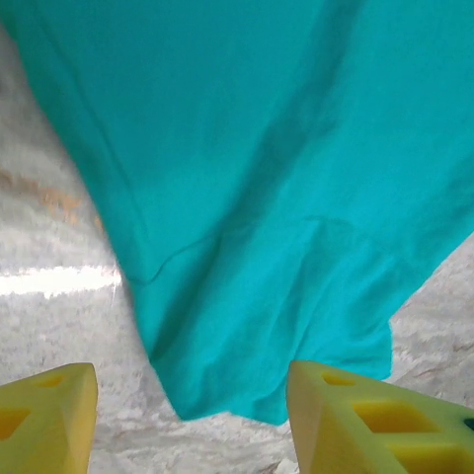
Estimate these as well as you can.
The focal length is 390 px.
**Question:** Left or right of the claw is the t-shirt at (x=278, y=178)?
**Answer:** right

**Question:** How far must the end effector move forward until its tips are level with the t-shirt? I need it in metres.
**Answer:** about 0.087 m

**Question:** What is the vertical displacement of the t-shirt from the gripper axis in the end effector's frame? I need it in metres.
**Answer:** 0.025 m up

